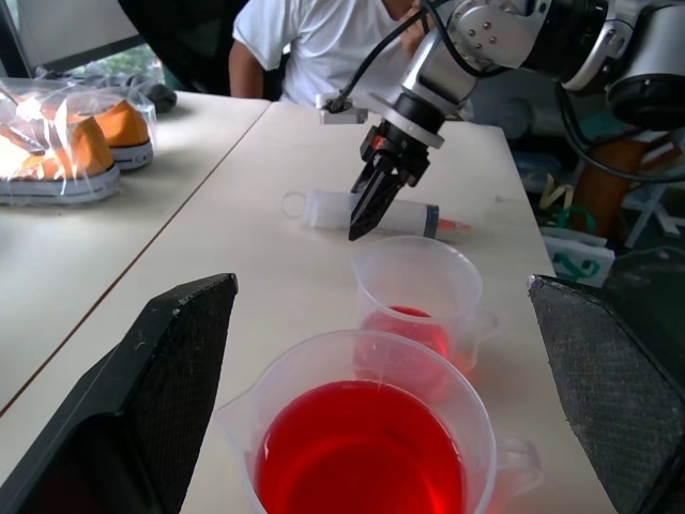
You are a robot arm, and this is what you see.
(1) Is the spot at pixel (516, 227) set back farther from the camera than the spot at pixel (34, 354)? Reply YES or NO.
Solution: YES
(2) What distance separates the white shirt @ (322, 44) from the spot at pixel (561, 376)?
Solution: around 982 mm
(3) Camera-to-white shirt @ (322, 44) range?
Solution: around 926 mm
(4) Could you check which is nearer to the camera, the spot at pixel (471, 360) or the spot at pixel (158, 393)?
Solution: the spot at pixel (158, 393)
(5) The spot at pixel (21, 159) vs the spot at pixel (561, 376): is the first one nearer the camera? Reply YES or NO.
Solution: NO
(6) Length of the straight line joining the spot at pixel (21, 159) and the spot at pixel (605, 384)?
Solution: around 497 mm
